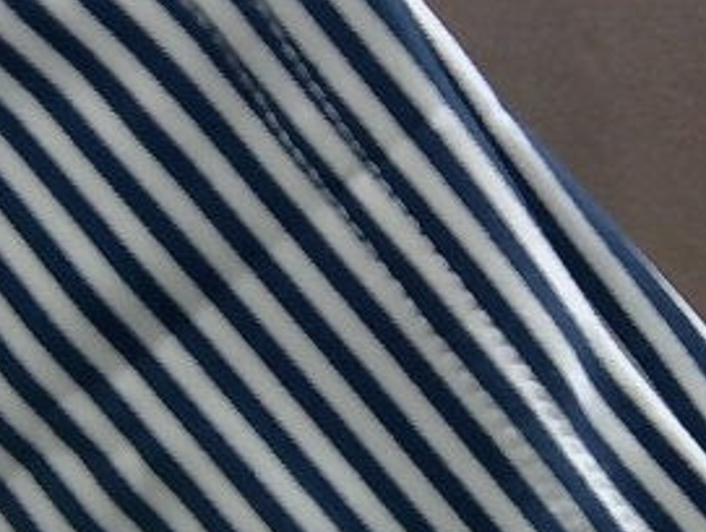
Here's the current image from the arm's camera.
From the camera, how far is the point at 230,118?
=> Around 15.8 cm
I need to know if the point at 82,355 is closer than 8 cm to the camera. Answer yes or no.
=> No
What depth would a depth sensor at the camera report for the point at 35,35?
=> Around 15.6 cm
From this vantage point, how far off is the point at 14,9?
=> Around 15.6 cm
Give an estimate of the distance between the point at 418,170 and the point at 285,468.
=> Around 4.2 cm
How far into the scene is the point at 595,486, counting from the camera?
=> Around 15.5 cm
What's the depth of the point at 285,468 in this frame?
=> Around 15.3 cm
